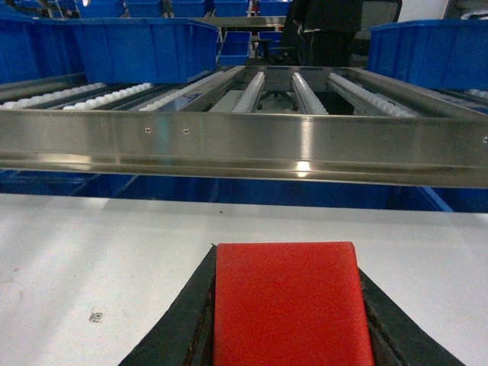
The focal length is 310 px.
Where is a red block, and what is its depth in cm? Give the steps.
Position in the image: (290, 305)
Edge pixels: (216, 304), (363, 304)
Size in the image = 363 - 216 = 147 px
Actual size ~ 3.5 cm
Distance = focal length * actual size / size in the image = 310 * 3.5 / 147 = 7.4 cm
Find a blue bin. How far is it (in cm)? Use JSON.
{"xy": [158, 51], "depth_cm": 88.1}
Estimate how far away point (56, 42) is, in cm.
90.3
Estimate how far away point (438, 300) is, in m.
0.388
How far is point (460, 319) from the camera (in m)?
0.367
